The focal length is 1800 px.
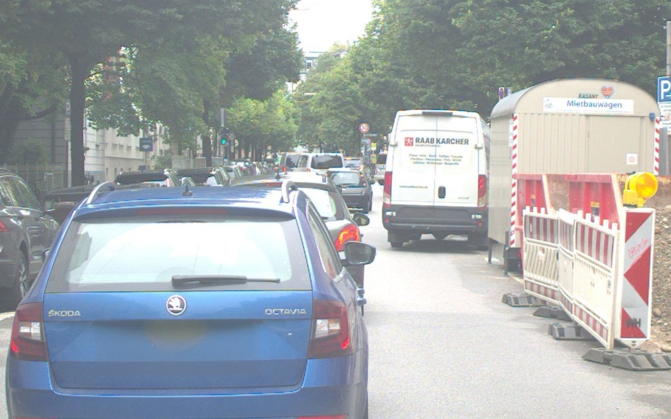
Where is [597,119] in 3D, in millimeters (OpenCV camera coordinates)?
(3796, -1302, 26245)

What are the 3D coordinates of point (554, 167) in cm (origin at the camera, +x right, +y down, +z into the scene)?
(319, -61, 2628)

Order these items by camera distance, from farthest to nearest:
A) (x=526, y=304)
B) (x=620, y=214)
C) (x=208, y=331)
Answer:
(x=526, y=304), (x=620, y=214), (x=208, y=331)

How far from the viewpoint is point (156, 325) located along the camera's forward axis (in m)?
7.81

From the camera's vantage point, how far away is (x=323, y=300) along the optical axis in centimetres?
787

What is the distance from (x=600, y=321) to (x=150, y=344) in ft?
24.9

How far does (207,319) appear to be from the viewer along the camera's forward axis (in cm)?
781

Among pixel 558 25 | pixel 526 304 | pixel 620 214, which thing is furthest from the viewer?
pixel 558 25

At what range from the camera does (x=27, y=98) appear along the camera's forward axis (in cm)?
5573

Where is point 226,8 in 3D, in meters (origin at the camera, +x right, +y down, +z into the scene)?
(-2.15, -3.93, 35.41)

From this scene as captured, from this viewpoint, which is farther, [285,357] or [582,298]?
[582,298]

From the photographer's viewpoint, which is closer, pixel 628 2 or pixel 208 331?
pixel 208 331

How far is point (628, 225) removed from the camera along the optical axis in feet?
50.9

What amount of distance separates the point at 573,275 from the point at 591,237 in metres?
2.60

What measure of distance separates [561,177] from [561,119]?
184 inches

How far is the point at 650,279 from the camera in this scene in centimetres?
1434

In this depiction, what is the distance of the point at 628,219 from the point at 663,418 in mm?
4504

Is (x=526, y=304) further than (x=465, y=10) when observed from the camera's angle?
No

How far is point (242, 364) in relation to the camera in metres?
7.87

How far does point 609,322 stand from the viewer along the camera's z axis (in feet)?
51.4

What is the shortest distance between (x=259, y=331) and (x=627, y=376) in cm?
679

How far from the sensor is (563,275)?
19.7m

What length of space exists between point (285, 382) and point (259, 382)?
0.11m
